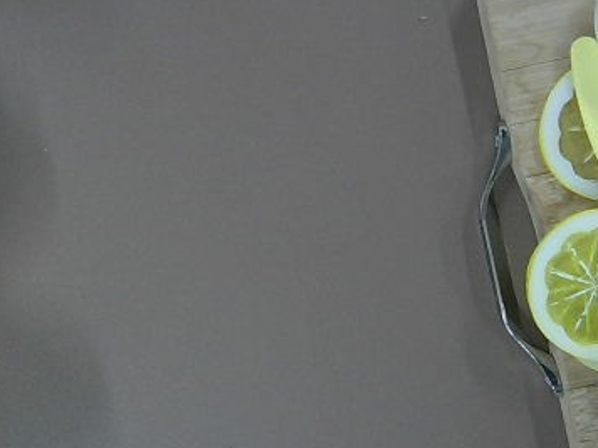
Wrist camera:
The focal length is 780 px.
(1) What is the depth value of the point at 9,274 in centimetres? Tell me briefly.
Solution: That's 34.9 cm.
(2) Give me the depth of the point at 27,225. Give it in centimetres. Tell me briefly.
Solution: 34.7 cm or so.
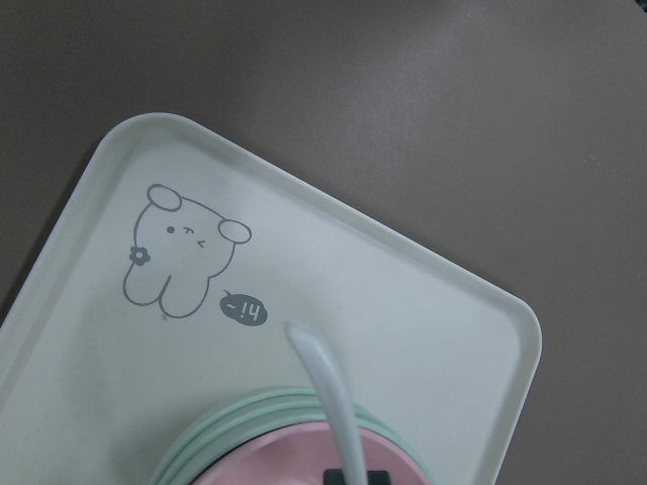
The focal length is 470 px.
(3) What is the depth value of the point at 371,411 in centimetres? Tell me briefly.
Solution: That's 29.5 cm.
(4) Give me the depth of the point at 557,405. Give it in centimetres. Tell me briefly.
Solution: 35.4 cm or so.
